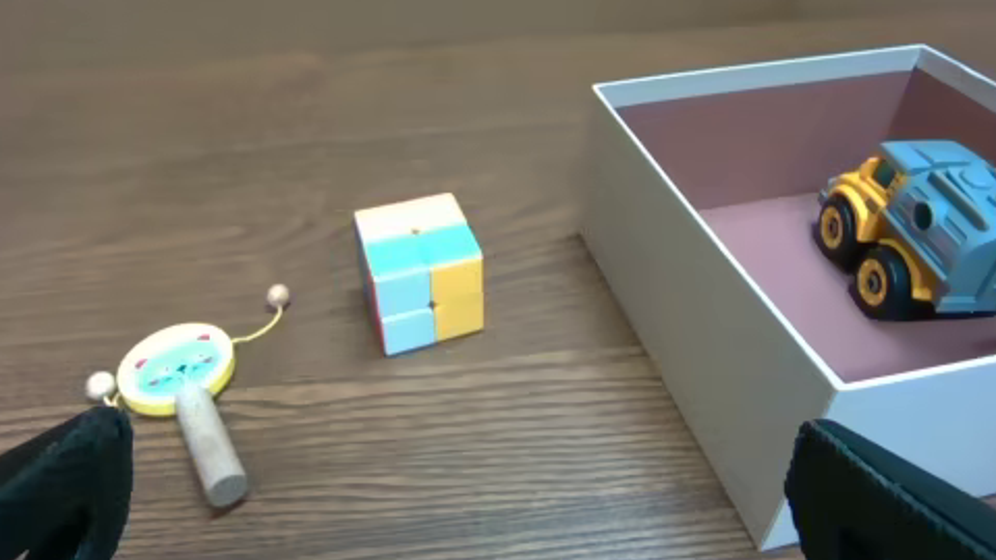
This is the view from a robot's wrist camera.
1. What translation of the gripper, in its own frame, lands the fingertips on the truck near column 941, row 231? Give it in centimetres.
20.5 to the right, 6.7 down and 18.4 forward
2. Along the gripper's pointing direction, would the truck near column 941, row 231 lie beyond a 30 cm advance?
No.
